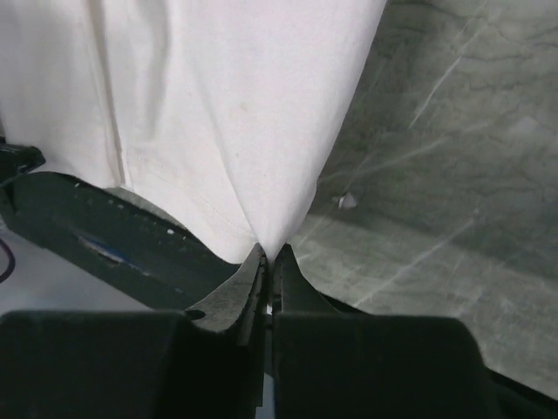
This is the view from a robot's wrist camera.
> In this photo, does pixel 154,33 lie less than 0.37 m from the point the shot was taken from? Return a boolean.
True
> Judge whether pixel 438,168 lies more than 0.07 m away from the camera. Return a boolean.
True
> What's the camera's distance to pixel 90,229? (in meters) Leave out the unit.
0.316
> Which has the larger depth value, pixel 307,217 or pixel 398,86?
pixel 307,217
> What's the 3D distance pixel 121,54 to pixel 307,217? (in meters) Leave out the unit.
0.137
> What's the distance from my viewpoint to pixel 121,54? (in meters) Leave out the unit.
0.187
> Depth to pixel 6,297, please. (in meters) Leave out the unit.
0.453
> Distance between pixel 398,86 and pixel 6,297 please
(in meters) Leave out the unit.
0.550
